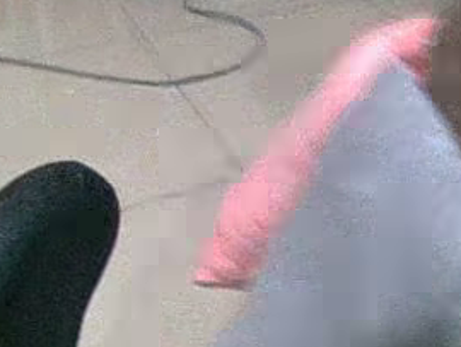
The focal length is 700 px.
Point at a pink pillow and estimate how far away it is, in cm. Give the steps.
Position in the image: (262, 199)
Edge pixels: (197, 282), (425, 17)
Apparent size = sqrt((425 - 197)**2 + (282 - 17)**2) = 350 px
Real size ~ 43.5 cm
Depth = focal length * real size / apparent size = 700 * 43.5 / 350 = 87.0 cm
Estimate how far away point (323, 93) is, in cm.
77.8
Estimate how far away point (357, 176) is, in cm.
49.1
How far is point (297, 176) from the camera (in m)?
0.760
